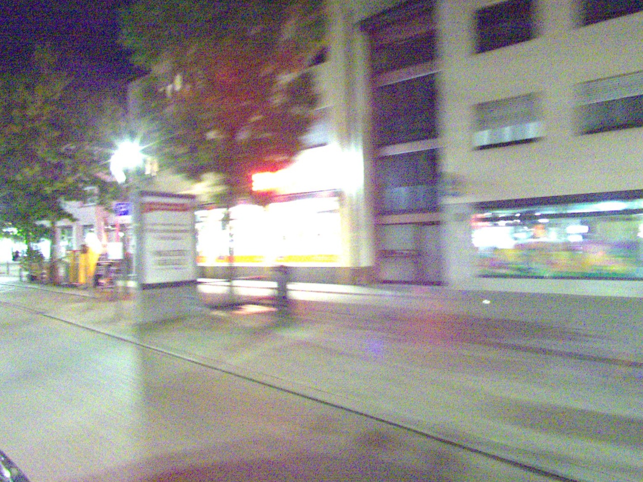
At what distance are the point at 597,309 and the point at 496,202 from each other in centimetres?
434

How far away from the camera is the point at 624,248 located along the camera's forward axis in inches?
418

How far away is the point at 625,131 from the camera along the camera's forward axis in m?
10.5

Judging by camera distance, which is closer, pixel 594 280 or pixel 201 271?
pixel 201 271

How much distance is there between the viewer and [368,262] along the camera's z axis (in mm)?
15774

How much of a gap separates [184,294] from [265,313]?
1.77 meters

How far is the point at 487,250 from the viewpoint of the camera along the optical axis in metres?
12.8

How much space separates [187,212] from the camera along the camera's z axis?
9692 mm

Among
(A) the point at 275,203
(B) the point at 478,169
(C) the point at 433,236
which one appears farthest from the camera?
(C) the point at 433,236

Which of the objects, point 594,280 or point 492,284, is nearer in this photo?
point 594,280

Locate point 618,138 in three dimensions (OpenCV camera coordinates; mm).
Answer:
(7463, -2497, 10629)

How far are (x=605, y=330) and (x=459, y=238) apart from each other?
20.5 feet

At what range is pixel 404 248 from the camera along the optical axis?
15.3 metres

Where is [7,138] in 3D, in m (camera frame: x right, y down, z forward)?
(-11.72, -3.73, 17.45)

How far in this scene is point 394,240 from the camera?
51.0 ft

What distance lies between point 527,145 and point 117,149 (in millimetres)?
17978

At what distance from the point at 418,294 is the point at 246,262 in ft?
28.7

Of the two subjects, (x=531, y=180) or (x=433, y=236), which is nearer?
(x=531, y=180)

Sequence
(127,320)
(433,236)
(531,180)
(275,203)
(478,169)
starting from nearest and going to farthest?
(127,320) → (275,203) → (531,180) → (478,169) → (433,236)

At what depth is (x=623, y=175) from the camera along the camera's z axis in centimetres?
1056

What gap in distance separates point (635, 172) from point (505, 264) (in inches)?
153

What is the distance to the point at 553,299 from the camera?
427 inches

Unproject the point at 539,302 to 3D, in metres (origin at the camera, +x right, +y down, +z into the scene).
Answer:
(5.32, 1.45, 10.41)
